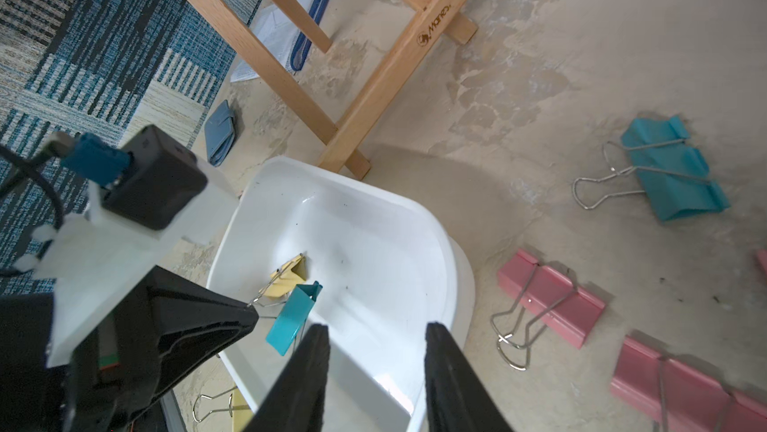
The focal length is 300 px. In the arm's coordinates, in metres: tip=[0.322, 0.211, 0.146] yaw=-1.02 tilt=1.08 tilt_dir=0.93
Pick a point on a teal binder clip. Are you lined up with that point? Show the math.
Teal binder clip: at (290, 320)
Going straight down, the gripper lands at: (498, 346)
Gap right in the picture ~ -0.142 m
Gap up in the picture ~ 0.016 m
Picture right, in the arm's axes = (cos(yaw), sin(yaw)) = (cos(-1.02), sin(-1.02)) = (0.523, -0.852)
Picture up, in the arm's axes = (-sin(yaw), cos(yaw)) = (0.852, 0.523)
Move = gap right * picture right + gap up * picture up = -0.142 * (0.523, -0.852) + 0.016 * (0.852, 0.523) = (-0.061, 0.129) m
Goal = tip + move = (0.322, 0.211) + (-0.061, 0.129) = (0.261, 0.340) m
Distance to move = sqrt((-0.061)**2 + 0.129**2) = 0.143 m
Lined up (within 0.02 m)? 0.143 >= 0.02, so no
